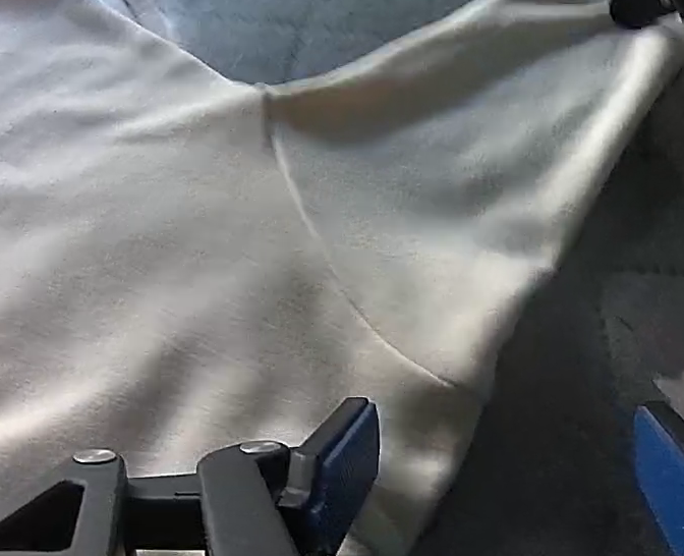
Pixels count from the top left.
> Of the point at column 271, row 123 and the point at column 23, row 4, which lies nearer to the camera?
The point at column 271, row 123
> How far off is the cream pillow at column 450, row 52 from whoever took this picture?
Cream pillow not visible
> Would the cream long-sleeved shirt at column 45, row 209 be more than 6 inches from the camera in this shot?
Yes
> Checking: how far is the point at column 653, row 288 from the point at column 289, row 310?
About 4.3 inches
